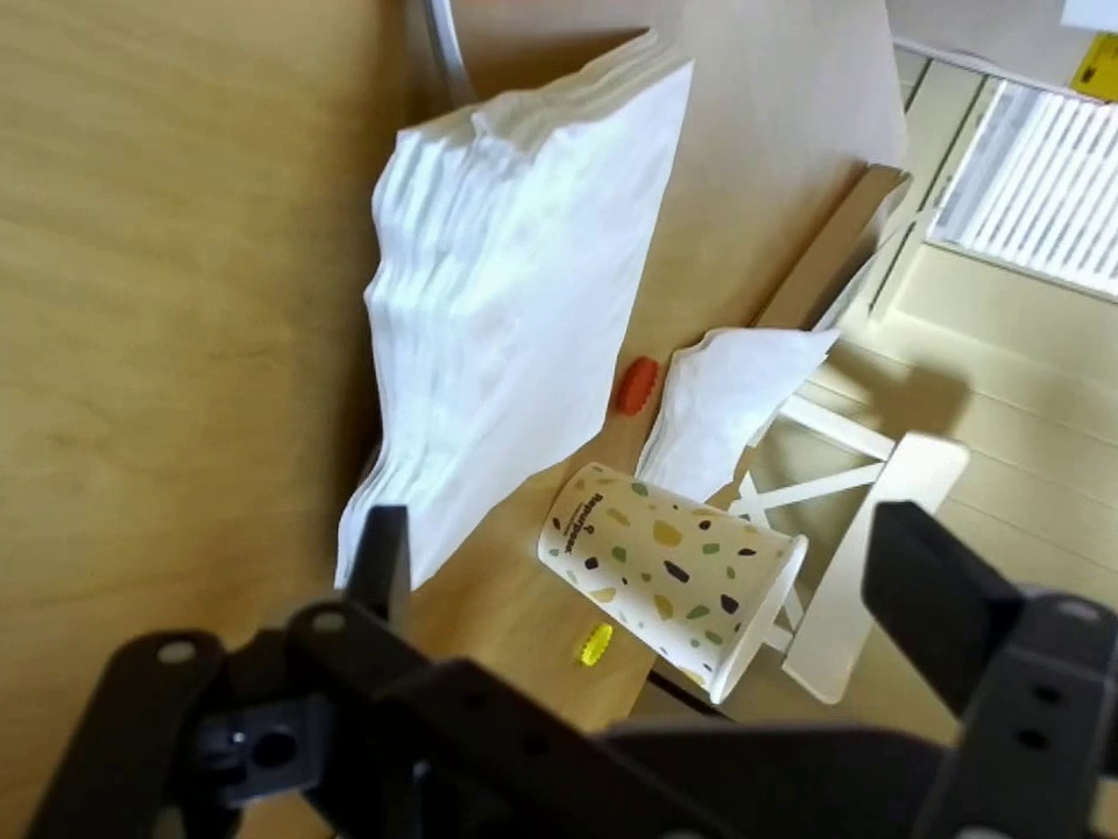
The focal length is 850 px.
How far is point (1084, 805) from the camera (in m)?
0.074
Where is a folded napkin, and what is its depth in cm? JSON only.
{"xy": [733, 395], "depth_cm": 54.6}
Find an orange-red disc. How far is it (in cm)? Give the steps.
Pixel: (637, 385)
Opposite edges: (622, 414), (650, 358)
Size in pixels = sqrt((650 - 622)**2 + (414 - 358)**2) = 63 px
True size ~ 3.2 cm
Distance = focal length * true size / size in pixels = 850 * 3.2 / 63 = 43.2 cm
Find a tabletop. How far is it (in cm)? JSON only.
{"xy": [25, 293], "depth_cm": 15.1}
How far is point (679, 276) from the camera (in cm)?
42.2
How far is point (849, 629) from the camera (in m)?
1.295
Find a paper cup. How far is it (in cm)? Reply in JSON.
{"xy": [670, 570], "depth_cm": 38.6}
